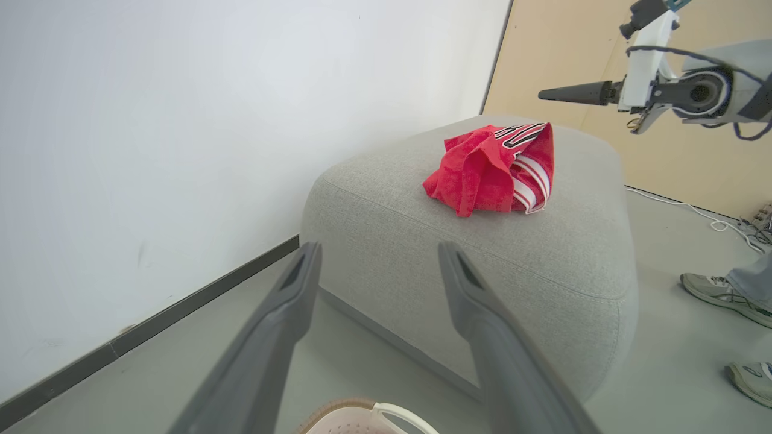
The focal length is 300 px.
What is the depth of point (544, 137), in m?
0.389
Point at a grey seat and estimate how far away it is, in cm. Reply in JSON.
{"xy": [483, 258], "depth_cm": 39.5}
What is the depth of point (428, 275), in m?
0.429
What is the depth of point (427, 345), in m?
0.474
